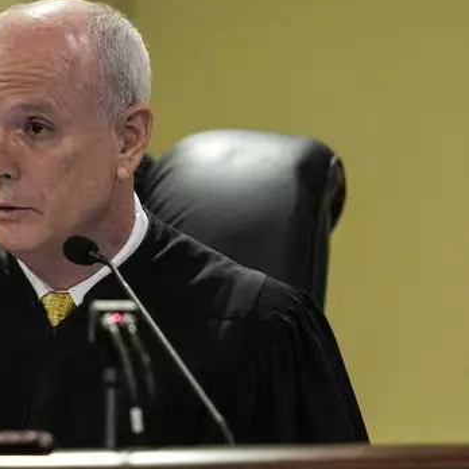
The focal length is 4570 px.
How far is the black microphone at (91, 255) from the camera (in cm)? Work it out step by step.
Opposite edges: (64, 242), (233, 435)
Actual size parallel to the image plane ~ 21.6 cm
Size in pixels = sqrt((233 - 64)**2 + (435 - 242)**2) = 257 px
Distance from the camera = focal length * actual size / size in pixels = 4570 * 21.6 / 257 = 384.1 cm
